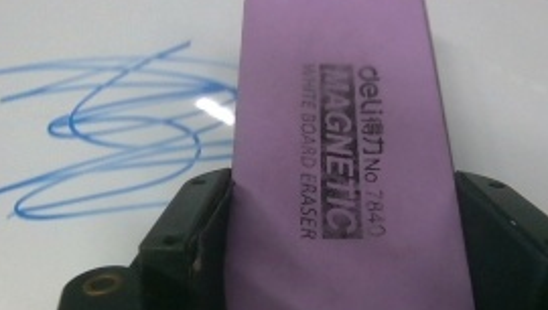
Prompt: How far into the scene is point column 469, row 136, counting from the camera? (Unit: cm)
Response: 13.1 centimeters

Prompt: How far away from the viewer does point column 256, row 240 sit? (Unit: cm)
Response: 8.7 centimeters

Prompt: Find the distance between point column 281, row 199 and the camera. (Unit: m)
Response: 0.090 meters

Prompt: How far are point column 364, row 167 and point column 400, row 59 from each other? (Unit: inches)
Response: 1.1 inches

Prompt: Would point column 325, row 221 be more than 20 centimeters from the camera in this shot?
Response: no

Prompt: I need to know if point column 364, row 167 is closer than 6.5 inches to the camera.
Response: yes

